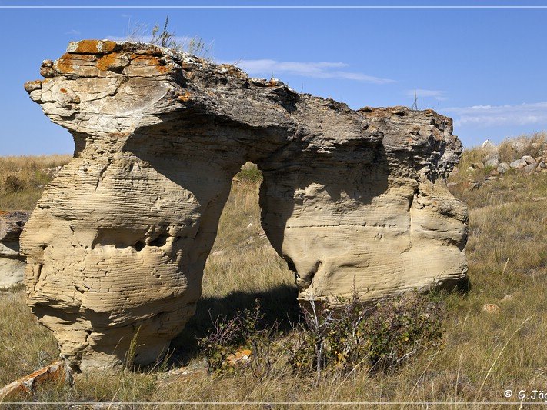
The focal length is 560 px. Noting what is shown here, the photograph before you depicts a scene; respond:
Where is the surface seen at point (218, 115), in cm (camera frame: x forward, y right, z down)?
(558, -55, -90)

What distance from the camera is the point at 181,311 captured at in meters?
6.16

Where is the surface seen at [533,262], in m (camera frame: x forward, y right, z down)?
(9.24, 4.27, 0.95)

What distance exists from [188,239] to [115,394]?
1766 millimetres

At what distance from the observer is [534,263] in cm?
923

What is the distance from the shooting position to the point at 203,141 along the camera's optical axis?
5863 mm

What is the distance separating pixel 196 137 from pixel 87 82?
3.88 ft

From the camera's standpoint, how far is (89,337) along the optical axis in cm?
570

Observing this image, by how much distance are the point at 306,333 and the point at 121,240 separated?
209 cm

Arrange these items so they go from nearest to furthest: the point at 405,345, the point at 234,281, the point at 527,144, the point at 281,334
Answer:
the point at 405,345 → the point at 281,334 → the point at 234,281 → the point at 527,144

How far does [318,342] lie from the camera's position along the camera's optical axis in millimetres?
5563

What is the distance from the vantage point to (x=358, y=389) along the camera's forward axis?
4967 millimetres

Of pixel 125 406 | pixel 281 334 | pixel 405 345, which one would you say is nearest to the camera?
pixel 125 406

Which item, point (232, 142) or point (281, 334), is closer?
point (232, 142)

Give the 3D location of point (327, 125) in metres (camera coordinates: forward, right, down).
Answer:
(6.65, 0.64, -0.95)

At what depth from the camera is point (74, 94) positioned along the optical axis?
5.33 metres

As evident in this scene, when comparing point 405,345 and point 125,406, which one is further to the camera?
point 405,345

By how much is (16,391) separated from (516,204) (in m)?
11.8

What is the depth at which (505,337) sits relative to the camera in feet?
20.8

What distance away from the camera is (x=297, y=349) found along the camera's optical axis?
5.56m

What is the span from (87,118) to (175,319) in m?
2.33

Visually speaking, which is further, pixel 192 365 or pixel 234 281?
pixel 234 281

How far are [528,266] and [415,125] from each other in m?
3.56
